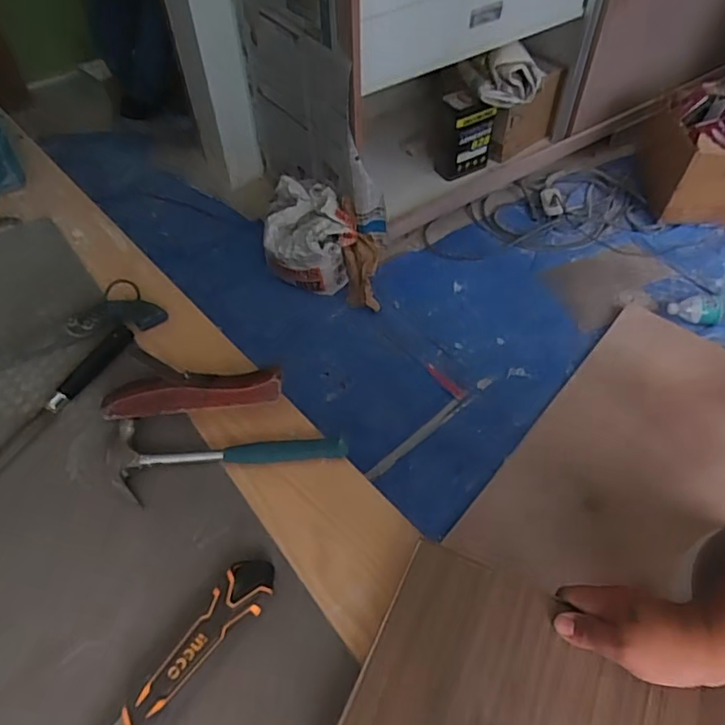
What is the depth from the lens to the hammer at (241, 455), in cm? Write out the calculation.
Edge pixels: (116, 435), (345, 456)
Physical size across the line of sight ≈ 24.0 cm
Size in the image = √((345 − 116)² + (456 − 435)²) = 230 px
Focal length ≈ 560 px
Depth = focal length × physical size / size in the image = 560 × 24.0 / 230 = 58.4 cm
